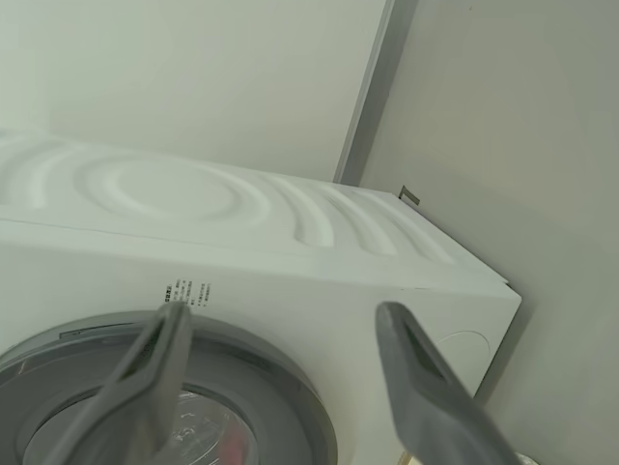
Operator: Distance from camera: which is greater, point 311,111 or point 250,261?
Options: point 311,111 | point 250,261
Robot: point 311,111
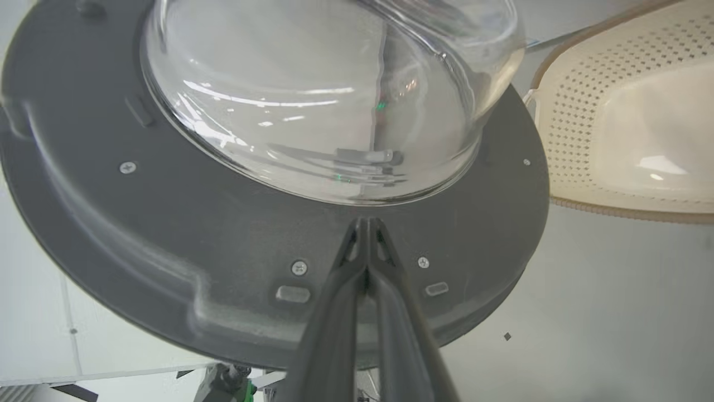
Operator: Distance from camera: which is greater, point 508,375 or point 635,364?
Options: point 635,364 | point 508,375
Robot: point 508,375
